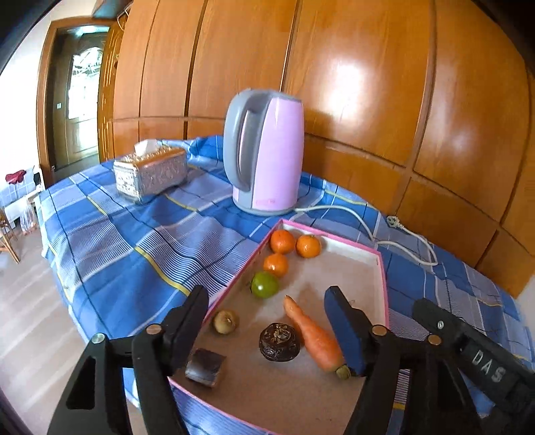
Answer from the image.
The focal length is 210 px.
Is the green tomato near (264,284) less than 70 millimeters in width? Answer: yes
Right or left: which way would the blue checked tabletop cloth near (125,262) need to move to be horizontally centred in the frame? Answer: right
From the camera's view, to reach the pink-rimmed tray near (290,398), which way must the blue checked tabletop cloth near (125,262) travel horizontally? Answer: right
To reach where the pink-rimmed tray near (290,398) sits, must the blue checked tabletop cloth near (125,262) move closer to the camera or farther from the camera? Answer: closer
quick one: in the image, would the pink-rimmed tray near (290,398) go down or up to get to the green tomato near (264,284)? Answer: up
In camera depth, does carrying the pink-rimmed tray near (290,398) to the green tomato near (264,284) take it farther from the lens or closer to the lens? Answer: farther
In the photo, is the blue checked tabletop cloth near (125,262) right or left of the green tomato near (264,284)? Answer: left
